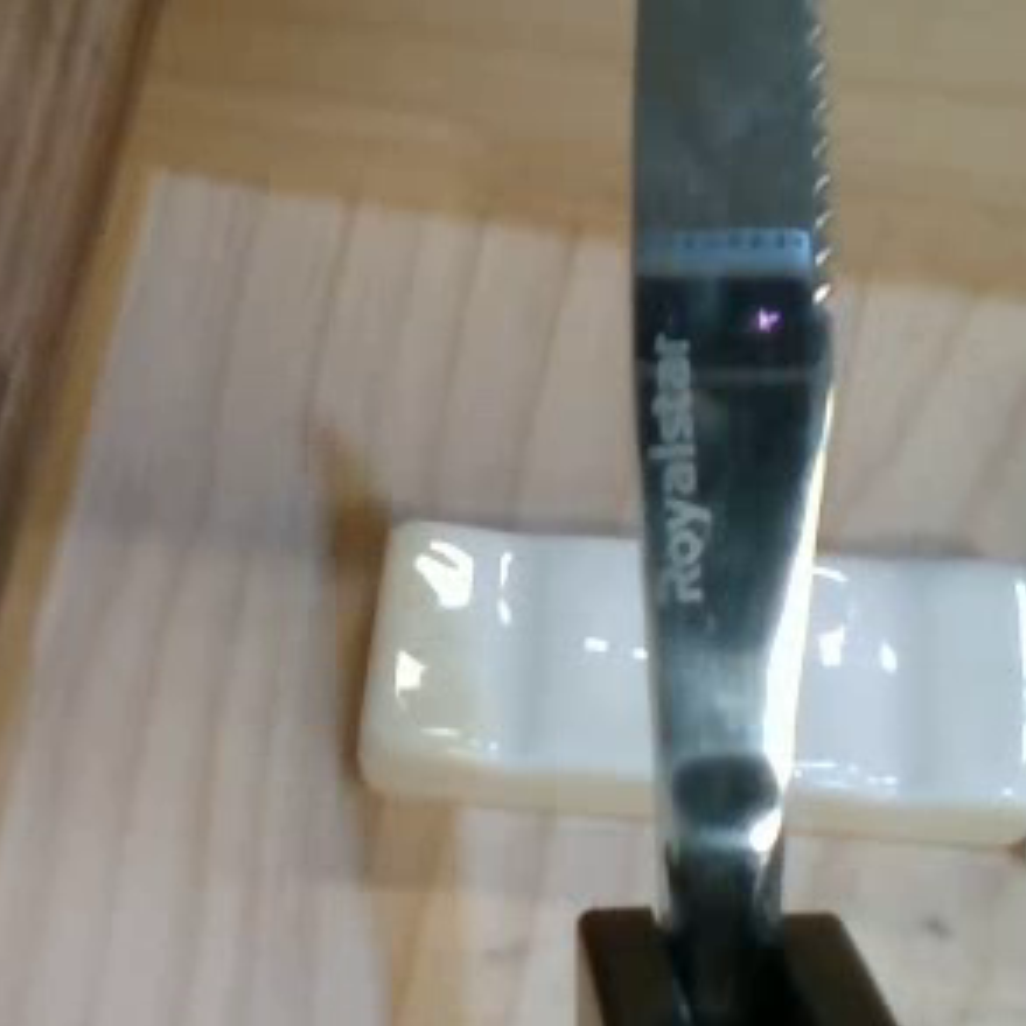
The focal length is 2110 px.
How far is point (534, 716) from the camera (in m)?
0.33
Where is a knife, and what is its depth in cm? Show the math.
Location: (730, 145)
Endpoints: (642, 469), (821, 469)
Apparent span = 821 − 642 = 179 px
Physical span ≈ 1.4 cm
Distance = focal length × physical span ÷ apparent span = 2110 × 1.4 ÷ 179 = 16.5 cm
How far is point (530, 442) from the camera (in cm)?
36.8
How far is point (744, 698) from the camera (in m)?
0.17
